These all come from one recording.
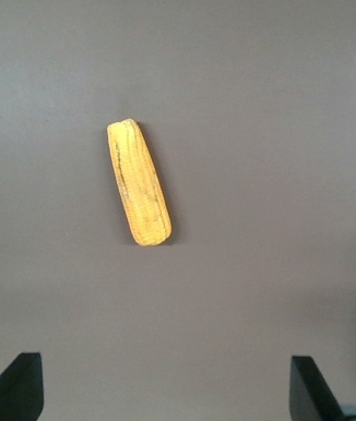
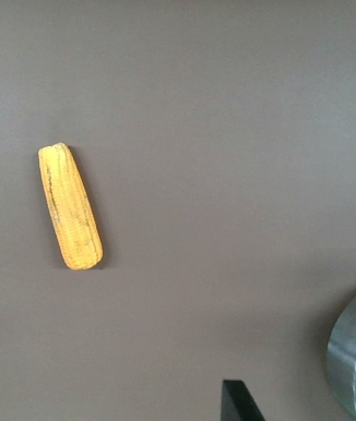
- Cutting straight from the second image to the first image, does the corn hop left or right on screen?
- Right
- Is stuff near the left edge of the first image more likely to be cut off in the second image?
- Yes
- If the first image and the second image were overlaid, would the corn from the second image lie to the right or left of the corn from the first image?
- Left
